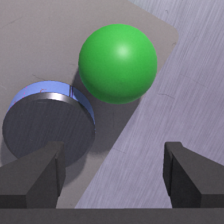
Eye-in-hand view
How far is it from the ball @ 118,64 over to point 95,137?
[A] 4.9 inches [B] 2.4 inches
A
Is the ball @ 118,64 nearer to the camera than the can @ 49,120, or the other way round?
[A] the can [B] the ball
B
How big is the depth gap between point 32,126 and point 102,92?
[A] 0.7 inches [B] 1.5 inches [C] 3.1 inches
B
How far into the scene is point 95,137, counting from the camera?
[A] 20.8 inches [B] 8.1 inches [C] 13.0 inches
C
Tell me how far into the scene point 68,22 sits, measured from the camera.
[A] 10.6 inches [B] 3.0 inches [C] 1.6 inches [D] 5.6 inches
A
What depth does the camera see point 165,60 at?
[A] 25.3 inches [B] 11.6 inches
B
